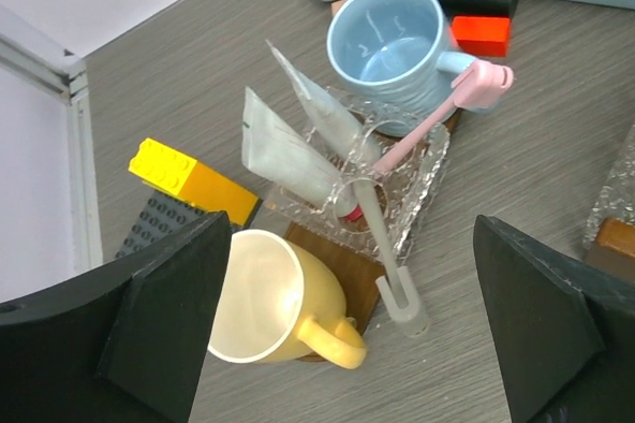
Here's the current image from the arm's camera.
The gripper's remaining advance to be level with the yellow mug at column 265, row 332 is 4.7 centimetres.
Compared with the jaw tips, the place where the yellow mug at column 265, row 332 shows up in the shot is lower.
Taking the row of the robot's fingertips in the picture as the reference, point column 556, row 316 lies below it.
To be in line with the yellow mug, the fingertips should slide 6.6 centimetres to the left.
